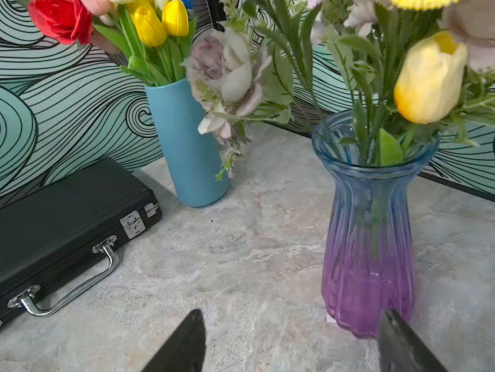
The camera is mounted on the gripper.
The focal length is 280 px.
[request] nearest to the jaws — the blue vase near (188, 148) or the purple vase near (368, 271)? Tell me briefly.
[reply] The nearer one: the purple vase.
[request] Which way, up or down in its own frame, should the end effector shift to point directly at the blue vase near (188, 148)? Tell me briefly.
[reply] It's down.
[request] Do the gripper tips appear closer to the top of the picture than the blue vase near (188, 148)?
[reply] No.
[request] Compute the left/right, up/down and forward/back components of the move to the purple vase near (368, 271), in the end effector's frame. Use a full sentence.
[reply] Shift 76 mm to the right, 118 mm down and 138 mm forward.
